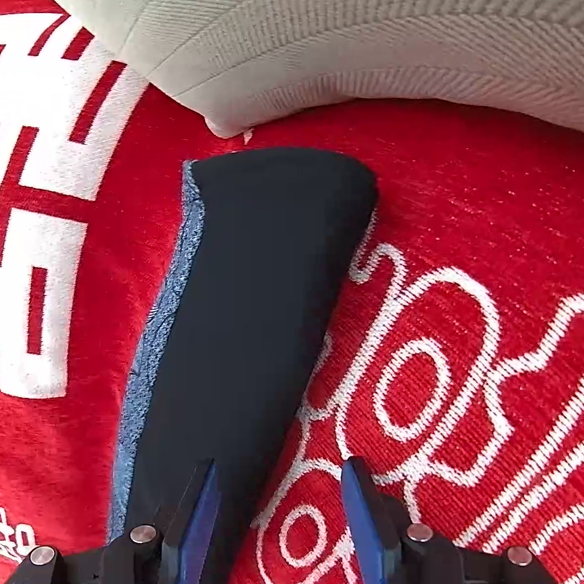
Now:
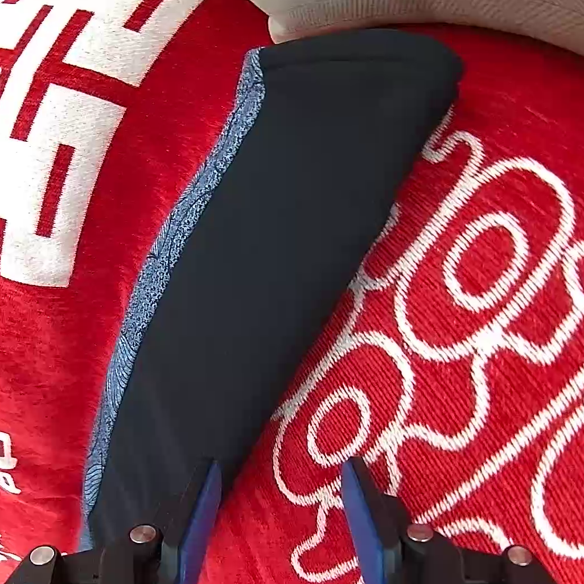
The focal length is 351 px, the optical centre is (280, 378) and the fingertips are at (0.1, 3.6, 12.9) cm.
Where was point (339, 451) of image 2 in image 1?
[305, 556]
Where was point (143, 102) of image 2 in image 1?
[102, 215]
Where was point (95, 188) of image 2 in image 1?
[74, 304]
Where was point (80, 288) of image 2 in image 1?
[76, 396]
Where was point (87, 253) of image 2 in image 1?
[77, 364]
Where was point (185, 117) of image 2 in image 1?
[144, 223]
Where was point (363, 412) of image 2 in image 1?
[319, 526]
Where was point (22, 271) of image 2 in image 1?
[20, 386]
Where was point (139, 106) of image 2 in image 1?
[98, 219]
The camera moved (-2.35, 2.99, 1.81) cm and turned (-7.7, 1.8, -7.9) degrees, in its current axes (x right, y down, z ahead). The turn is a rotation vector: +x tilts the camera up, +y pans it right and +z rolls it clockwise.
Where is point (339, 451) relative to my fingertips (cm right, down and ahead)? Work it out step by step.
Same point in image 1: (305, 556)
Lens distortion: significant, but it mostly cancels in the depth
With the camera's turn undone = (305, 556) rotated by (7.7, -1.8, 7.9) degrees = (273, 501)
Parallax in x = 273 - 339 = -66 px
Pixels from centre = 273 - 280 = -7 px
Depth = (focal length · move right - pixels from centre · move ahead) / parallax = (351 · (-2.35) - (-7) · 1.81) / (-66) = (-824.85 - (-12.67)) / (-66) = -812.18 / (-66) = 12.3 cm
Right of the camera = (x - centre x) · depth / focal length = (339 - 280) · 12.3 / 351 = 2.1 cm
Down from the camera = (y - centre y) · depth / focal length = (451 - 378) · 12.3 / 351 = 2.6 cm
From the fingertips = (right, down, depth) - fingertips = (2.1, 2.6, 12.3) - (0.1, 3.6, 12.9) = (2.0, -1.0, -0.6) cm
Between the fingers? maybe
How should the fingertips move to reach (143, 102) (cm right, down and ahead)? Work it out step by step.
Same point in image 1: (102, 215)
Lens distortion: too large to triangulate
Estimated depth ≈ 18.4 cm
Right of the camera ≈ -10.1 cm
Down from the camera ≈ -20.4 cm
From the fingertips = (right, down, depth) - fingertips = (-10.1, -20.4, 18.4) - (0.1, 3.6, 12.9) = (-10.2, -24.0, 5.5) cm
Between the fingers? no
